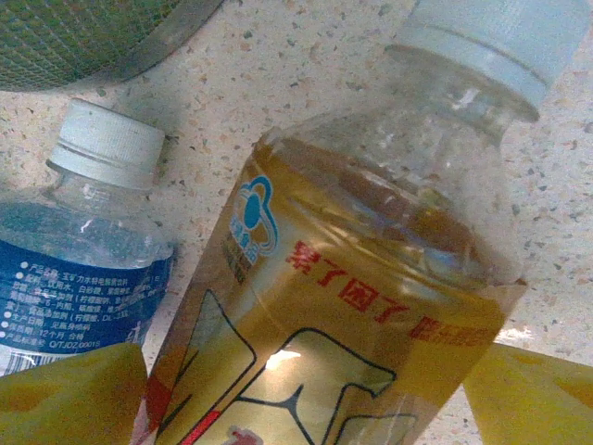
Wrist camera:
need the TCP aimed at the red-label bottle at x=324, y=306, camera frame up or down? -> up
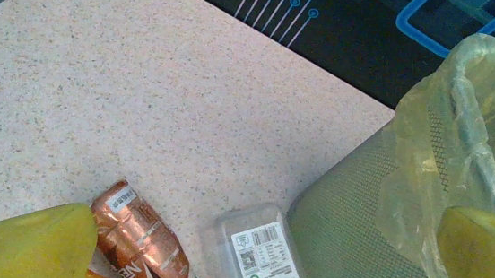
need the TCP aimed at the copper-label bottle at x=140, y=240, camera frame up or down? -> down
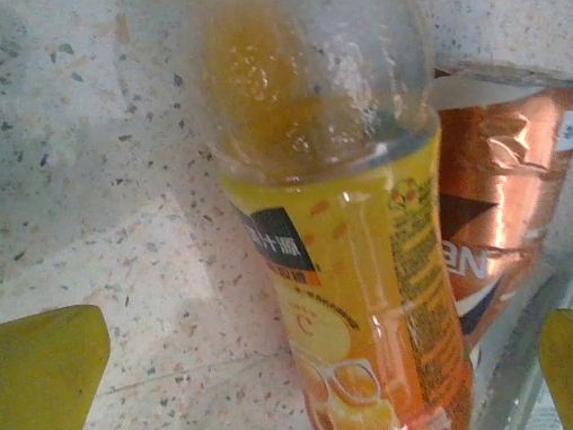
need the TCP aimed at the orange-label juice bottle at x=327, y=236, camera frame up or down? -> up
